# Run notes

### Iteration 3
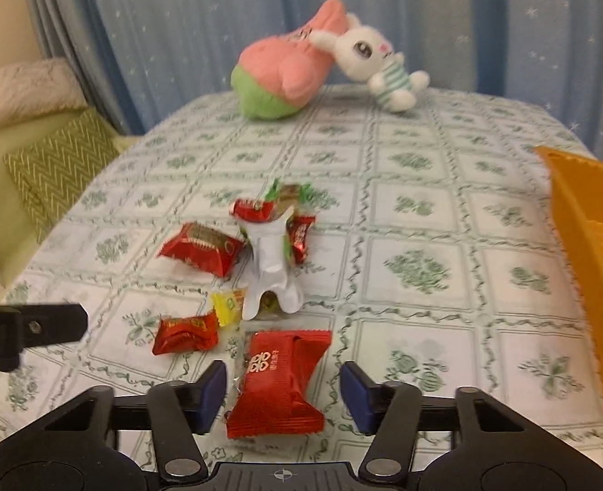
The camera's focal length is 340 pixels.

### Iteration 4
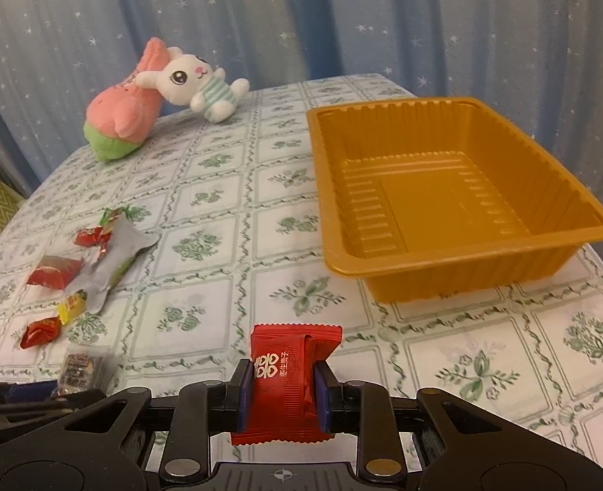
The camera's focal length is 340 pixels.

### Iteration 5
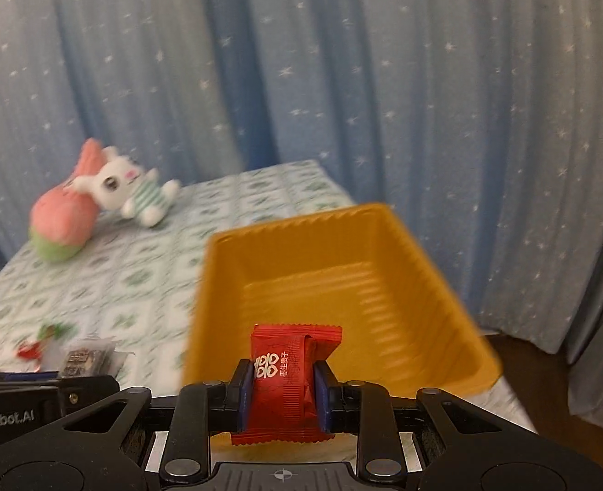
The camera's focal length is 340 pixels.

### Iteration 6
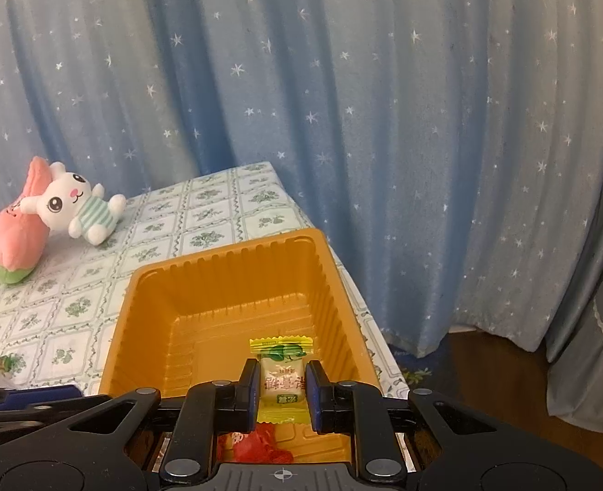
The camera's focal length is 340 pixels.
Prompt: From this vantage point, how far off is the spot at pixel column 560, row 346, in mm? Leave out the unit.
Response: 901

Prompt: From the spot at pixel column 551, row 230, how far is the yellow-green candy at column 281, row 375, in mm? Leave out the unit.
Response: 1006

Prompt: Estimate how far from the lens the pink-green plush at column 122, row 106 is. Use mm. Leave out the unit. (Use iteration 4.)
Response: 482

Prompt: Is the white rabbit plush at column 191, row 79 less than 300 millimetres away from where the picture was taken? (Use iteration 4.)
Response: No

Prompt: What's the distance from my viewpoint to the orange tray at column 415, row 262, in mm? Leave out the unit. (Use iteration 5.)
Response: 294

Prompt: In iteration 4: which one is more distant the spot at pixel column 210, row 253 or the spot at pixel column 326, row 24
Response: spot at pixel column 326, row 24

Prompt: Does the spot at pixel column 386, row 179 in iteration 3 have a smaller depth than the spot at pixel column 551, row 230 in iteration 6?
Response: Yes

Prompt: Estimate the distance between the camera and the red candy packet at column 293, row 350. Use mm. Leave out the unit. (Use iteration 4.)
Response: 132

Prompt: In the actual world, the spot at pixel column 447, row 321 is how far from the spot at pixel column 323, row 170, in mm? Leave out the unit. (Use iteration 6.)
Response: 670

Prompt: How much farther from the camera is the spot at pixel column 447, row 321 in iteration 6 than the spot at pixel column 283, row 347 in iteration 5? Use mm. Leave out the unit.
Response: 944

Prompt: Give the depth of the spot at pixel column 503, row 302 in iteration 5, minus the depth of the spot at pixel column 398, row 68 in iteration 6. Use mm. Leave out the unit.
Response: 437

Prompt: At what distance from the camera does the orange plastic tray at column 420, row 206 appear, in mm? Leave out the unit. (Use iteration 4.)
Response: 308

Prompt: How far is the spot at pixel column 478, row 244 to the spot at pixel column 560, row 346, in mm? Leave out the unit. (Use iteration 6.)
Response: 496

